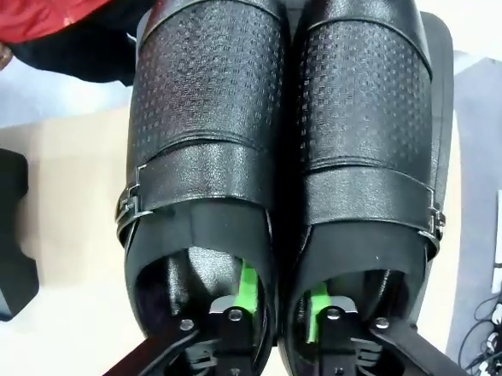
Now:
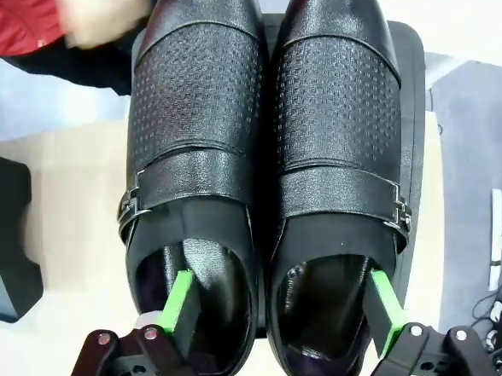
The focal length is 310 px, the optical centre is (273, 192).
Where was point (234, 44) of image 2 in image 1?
[254, 23]
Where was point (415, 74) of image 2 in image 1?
[444, 68]
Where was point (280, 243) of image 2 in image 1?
[303, 254]
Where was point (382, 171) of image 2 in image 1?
[415, 173]
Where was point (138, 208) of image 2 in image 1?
[139, 209]
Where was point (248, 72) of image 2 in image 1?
[269, 54]
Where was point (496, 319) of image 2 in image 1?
[497, 321]
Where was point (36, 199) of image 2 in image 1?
[32, 192]
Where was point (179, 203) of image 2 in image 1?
[187, 205]
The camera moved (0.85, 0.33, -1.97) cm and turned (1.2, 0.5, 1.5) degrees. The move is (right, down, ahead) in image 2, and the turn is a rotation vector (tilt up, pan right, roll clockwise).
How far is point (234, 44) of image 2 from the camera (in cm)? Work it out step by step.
In image 1: (254, 23)
Lens distortion: too large to triangulate
Depth ≈ 14.9 cm
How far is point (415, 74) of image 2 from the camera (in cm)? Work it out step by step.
In image 1: (444, 68)
Lens distortion: too large to triangulate
Depth ≈ 19.9 cm
